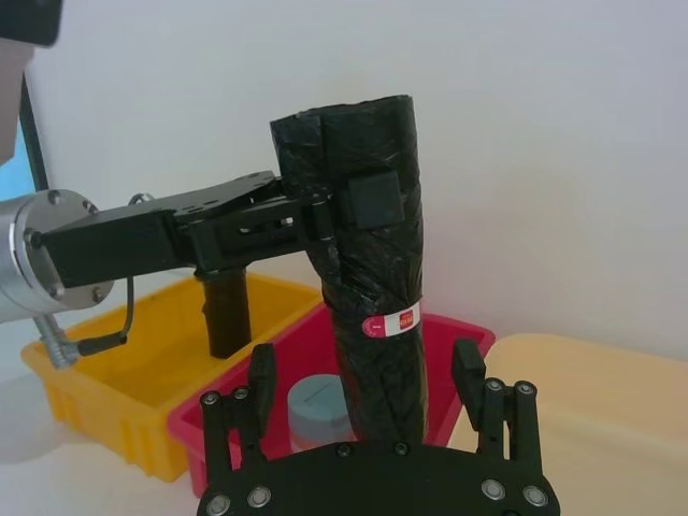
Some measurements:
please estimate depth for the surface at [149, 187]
0.689 meters

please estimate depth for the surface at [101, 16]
0.623 meters

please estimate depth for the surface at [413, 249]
0.163 meters

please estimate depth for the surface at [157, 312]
0.478 meters

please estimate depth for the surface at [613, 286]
0.402 meters

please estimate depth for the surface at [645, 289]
0.389 meters

